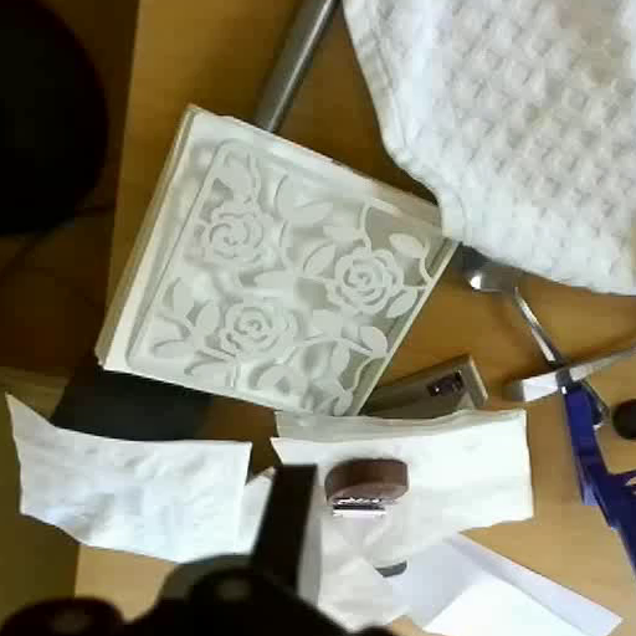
From the camera, how far is the white cloth at pixel <632, 80>, in cm? Digits only.

53

Before I do anything, I need to know how wide the white rose-patterned block at pixel <290, 256> is. Report lengths in cm. Digits only.

17

